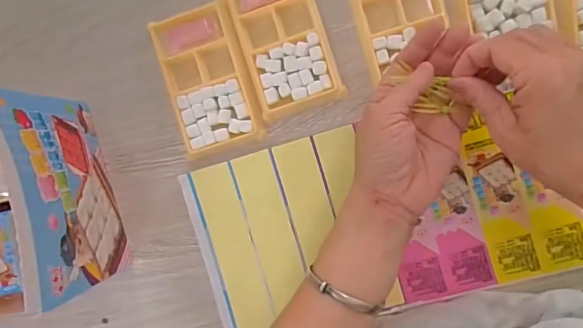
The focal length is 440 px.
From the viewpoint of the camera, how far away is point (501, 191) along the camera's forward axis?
39.3cm

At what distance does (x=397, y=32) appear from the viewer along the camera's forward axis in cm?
39.3

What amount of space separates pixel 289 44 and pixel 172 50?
0.113 meters

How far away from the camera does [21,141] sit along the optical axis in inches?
12.46

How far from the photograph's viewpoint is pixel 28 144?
12.75 inches

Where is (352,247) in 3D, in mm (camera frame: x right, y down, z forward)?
(44, 60, 320)

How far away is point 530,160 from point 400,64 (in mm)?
115

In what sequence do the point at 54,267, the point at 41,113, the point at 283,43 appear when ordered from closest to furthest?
1. the point at 54,267
2. the point at 41,113
3. the point at 283,43

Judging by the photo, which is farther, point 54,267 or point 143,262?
point 143,262

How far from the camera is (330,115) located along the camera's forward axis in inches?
16.05

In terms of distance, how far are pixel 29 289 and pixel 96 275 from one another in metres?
0.080

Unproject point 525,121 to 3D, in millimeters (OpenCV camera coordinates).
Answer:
(149, -27, 287)

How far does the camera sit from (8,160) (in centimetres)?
29.9

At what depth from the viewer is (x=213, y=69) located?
1.355 ft

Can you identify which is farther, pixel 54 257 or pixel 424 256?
pixel 424 256

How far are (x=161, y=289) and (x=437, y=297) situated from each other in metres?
0.258

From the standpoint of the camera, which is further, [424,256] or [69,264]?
[424,256]

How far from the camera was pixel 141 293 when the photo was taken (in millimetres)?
434

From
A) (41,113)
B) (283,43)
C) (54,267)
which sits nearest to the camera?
(54,267)

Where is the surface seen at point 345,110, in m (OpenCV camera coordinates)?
(0.049, -0.049, 0.406)

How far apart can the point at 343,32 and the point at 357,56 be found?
2.7cm

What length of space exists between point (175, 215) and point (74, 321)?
158 mm

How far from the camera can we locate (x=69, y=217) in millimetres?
347
